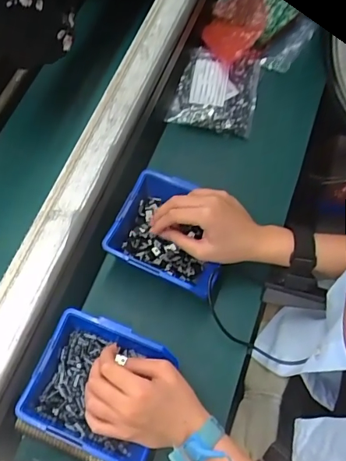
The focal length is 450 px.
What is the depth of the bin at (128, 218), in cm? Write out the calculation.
Opposite edges: (115, 219), (219, 268)
Physical span ≈ 13.9 cm
Span in the image = √((219 − 115)² + (268 − 219)²) = 115 px
Depth = focal length × physical span / span in the image = 450 × 13.9 / 115 = 54.4 cm
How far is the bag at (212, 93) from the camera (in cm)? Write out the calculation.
Opposite edges: (177, 87), (256, 103)
Physical span ≈ 11.8 cm
Span in the image = √((256 − 177)² + (103 − 87)²) = 81 px
Depth = focal length × physical span / span in the image = 450 × 11.8 / 81 = 65.6 cm
